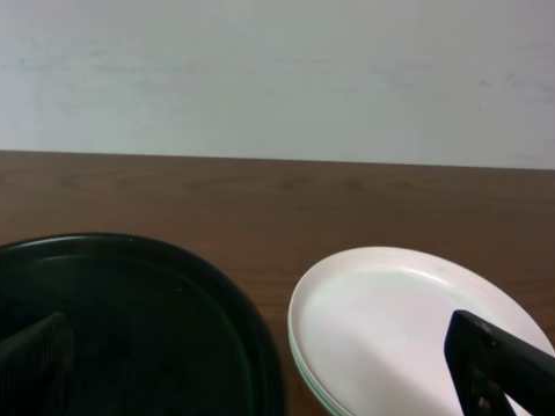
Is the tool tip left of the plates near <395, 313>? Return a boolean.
True
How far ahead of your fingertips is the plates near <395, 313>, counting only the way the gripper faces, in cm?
18.3cm
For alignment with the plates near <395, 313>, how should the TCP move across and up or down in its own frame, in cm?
Right by 12.1cm and down by 14.4cm
